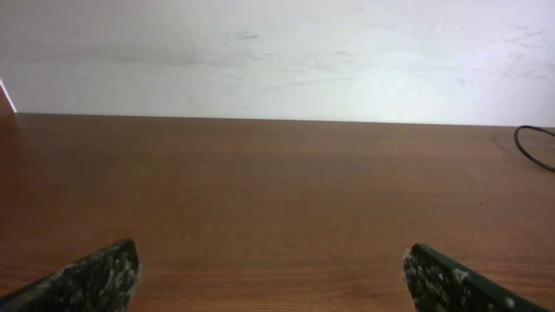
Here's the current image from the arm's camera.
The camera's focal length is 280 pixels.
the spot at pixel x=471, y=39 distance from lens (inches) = 22
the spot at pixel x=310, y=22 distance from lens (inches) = 21
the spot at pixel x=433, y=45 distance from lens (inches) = 22
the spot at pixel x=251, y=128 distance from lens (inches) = 23
